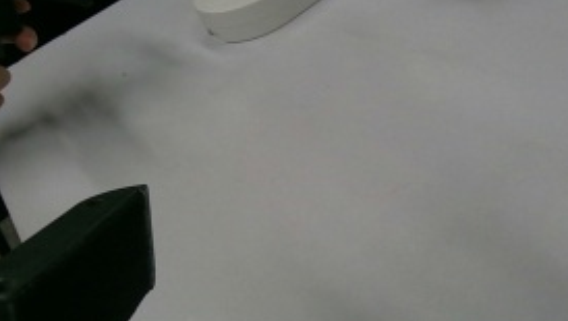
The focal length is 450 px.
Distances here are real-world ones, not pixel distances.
The direct distance between the spot at pixel 266,214 and the spot at pixel 268,77 works out to five inches.
The image puts the spot at pixel 301,241 at a depth of nine inches.
The spot at pixel 260,50 has a depth from the camera of fourteen inches.
The spot at pixel 274,1 appears at a camera distance of fourteen inches.
Of the spot at pixel 268,77 and the spot at pixel 214,1, the one sitting further away is the spot at pixel 214,1.
